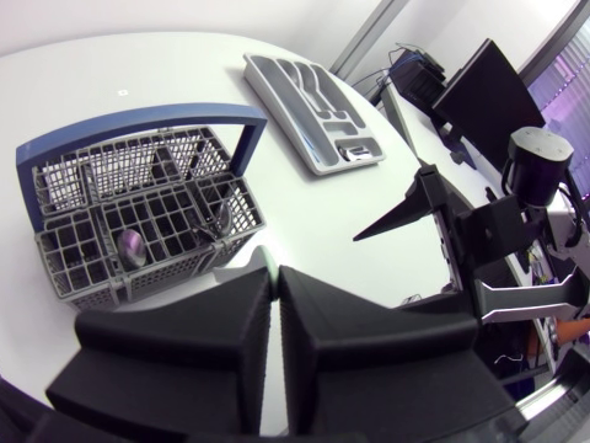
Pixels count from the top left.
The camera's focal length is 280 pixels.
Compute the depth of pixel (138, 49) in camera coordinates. ~19.2 inches
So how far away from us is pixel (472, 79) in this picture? ~36.0 inches
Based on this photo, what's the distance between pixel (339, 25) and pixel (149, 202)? ~46.5 inches
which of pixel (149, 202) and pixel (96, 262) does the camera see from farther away pixel (149, 202)
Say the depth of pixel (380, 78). ~55.9 inches
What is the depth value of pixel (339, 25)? ~39.0 inches
